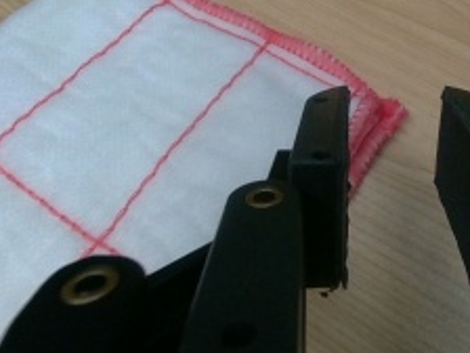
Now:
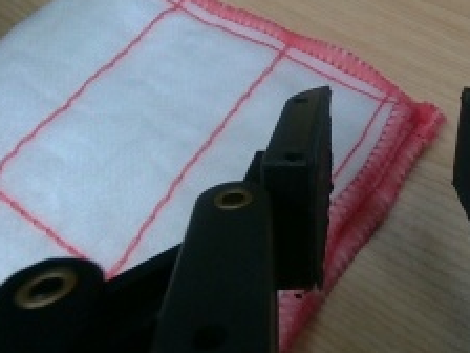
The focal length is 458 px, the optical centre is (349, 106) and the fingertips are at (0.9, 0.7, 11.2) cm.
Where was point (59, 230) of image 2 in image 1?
[52, 200]
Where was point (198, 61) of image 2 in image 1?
[184, 53]
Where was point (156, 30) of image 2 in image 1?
[146, 23]
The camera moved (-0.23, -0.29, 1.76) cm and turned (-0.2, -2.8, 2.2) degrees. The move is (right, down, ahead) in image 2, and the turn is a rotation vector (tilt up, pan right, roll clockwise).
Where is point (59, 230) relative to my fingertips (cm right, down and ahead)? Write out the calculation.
Same point in image 1: (52, 200)
Lens distortion: small
Corrected for the turn = (52, 200) rotated by (0.2, 2.8, -2.2) degrees = (87, 206)
Shift in x = 87 - 59 = 28 px
Pixels from centre = 87 - 349 = -262 px
Depth = (focal length × move right - pixels from centre × move ahead) / shift = (458 × (-0.23) - (-262) × 1.76) / 28 = (-105.34 - (-461.12)) / 28 = 355.78 / 28 = 12.7 cm
Right of the camera = (x - centre x) × depth / focal length = (59 - 349) × 12.7 / 458 = -8.0 cm
Down from the camera = (y - centre y) × depth / focal length = (230 - 106) × 12.7 / 458 = 3.4 cm
From the fingertips = (right, down, depth) - fingertips = (-8.0, 3.4, 12.7) - (0.9, 0.7, 11.2) = (-8.9, 2.7, 1.5) cm
If I closed now, would that point be between the fingertips? no
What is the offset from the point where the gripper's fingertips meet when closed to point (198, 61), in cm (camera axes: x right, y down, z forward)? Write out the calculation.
Same point in image 1: (184, 53)
Lens distortion: small
Corrected for the turn = (184, 53) rotated by (0.2, 2.8, -2.2) degrees = (207, 58)
Shift in x = 207 - 198 = 9 px, too small to triangulate
Depth ≈ 15.8 cm
Right of the camera = (x - centre x) × depth / focal length = (198 - 349) × 15.8 / 458 = -5.2 cm
Down from the camera = (y - centre y) × depth / focal length = (61 - 106) × 15.8 / 458 = -1.6 cm
From the fingertips = (right, down, depth) - fingertips = (-5.2, -1.6, 15.8) - (0.9, 0.7, 11.2) = (-6.1, -2.3, 4.6) cm
If I closed now, would that point be between the fingertips? no
